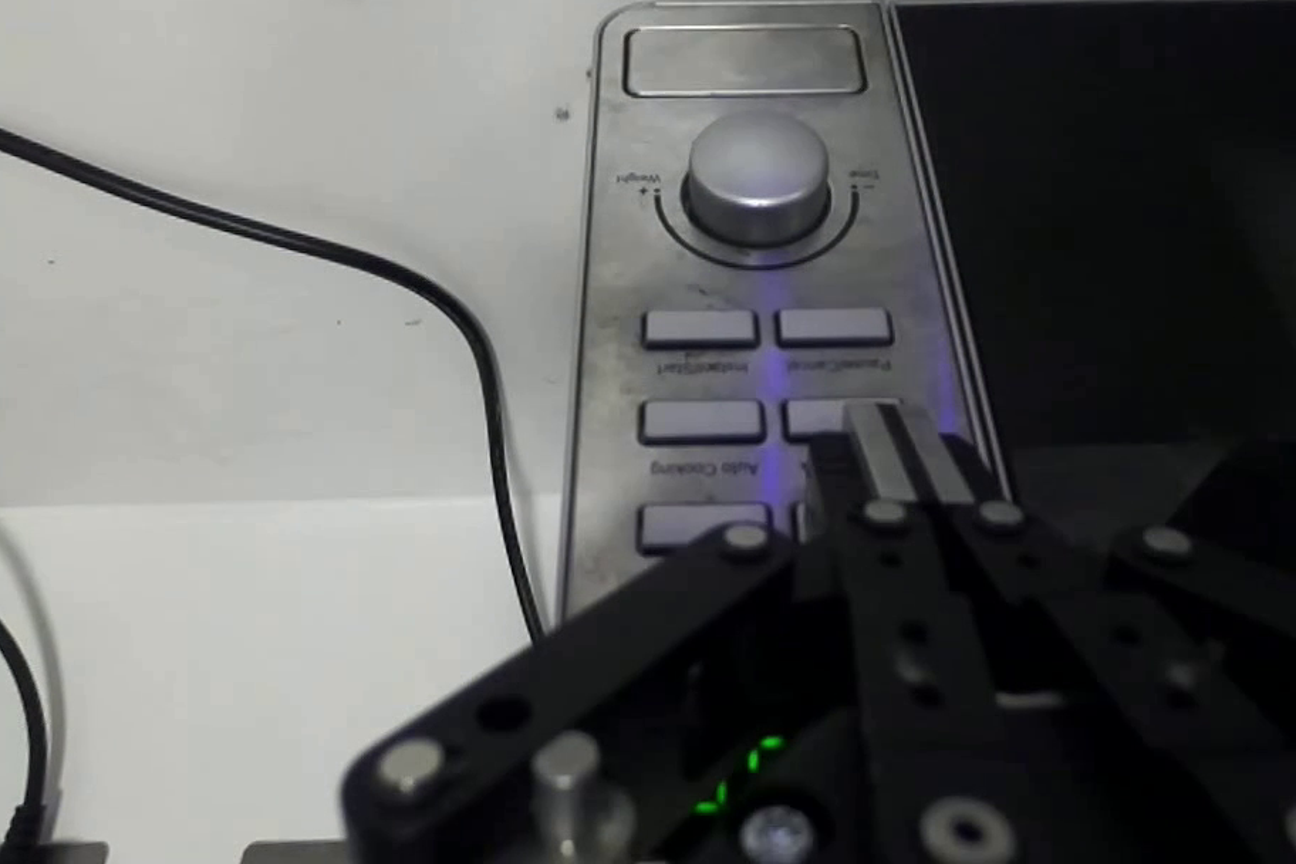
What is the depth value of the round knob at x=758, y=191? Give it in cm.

20.4

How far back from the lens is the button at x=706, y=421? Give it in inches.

7.1

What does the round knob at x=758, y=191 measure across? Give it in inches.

1.2

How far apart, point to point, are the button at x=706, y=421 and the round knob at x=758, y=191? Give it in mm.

53

